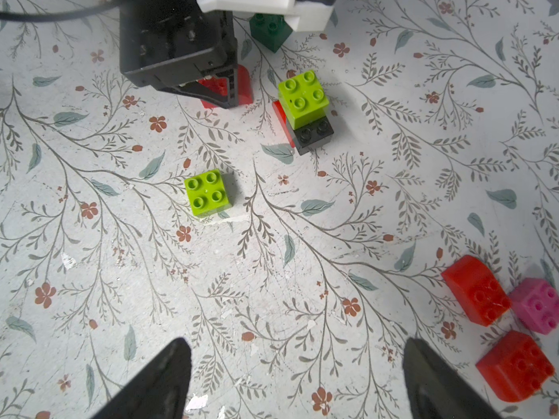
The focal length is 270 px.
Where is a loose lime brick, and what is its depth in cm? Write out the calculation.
Location: (208, 193)
Edge pixels: (200, 174), (213, 213)
Size in pixels = sqrt((213 - 200)**2 + (213 - 174)**2) = 41 px
Actual size ~ 3.5 cm
Depth = focal length * actual size / size in pixels = 270 * 3.5 / 41 = 23.0 cm
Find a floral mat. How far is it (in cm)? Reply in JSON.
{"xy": [53, 236], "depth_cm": 23.9}
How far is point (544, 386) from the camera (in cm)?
24.1
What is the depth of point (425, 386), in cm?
8.1
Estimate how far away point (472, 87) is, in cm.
29.0
